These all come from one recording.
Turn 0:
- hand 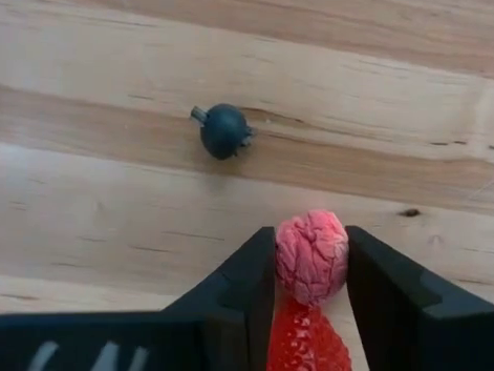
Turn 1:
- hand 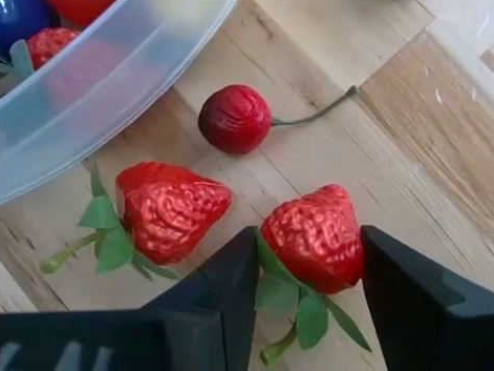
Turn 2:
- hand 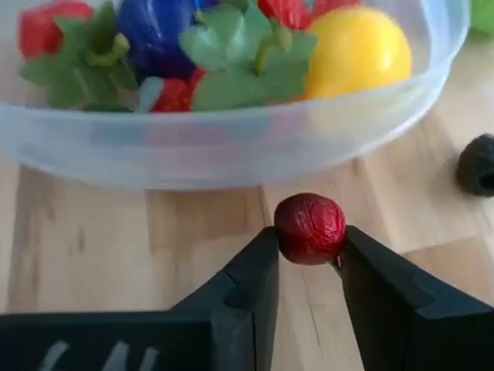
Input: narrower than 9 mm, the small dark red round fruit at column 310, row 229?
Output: no
